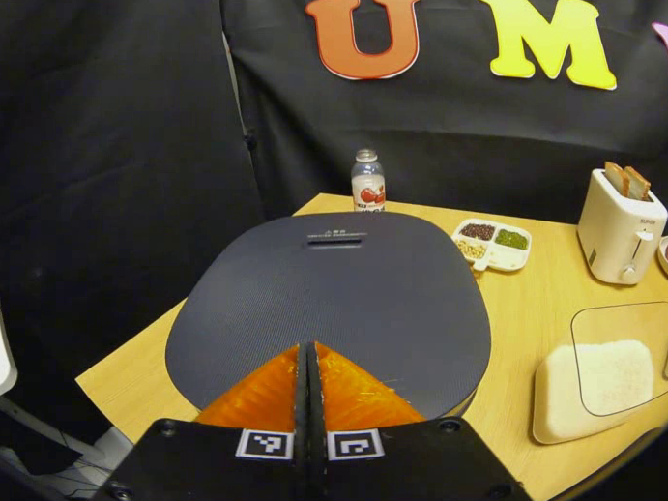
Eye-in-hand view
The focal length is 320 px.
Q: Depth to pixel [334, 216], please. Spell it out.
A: thirty centimetres
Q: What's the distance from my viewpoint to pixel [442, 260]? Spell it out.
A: twenty-two centimetres
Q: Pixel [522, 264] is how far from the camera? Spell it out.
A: forty-four centimetres
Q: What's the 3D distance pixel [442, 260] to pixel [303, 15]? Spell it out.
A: eighty-two centimetres
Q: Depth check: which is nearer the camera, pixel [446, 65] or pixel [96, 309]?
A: pixel [446, 65]
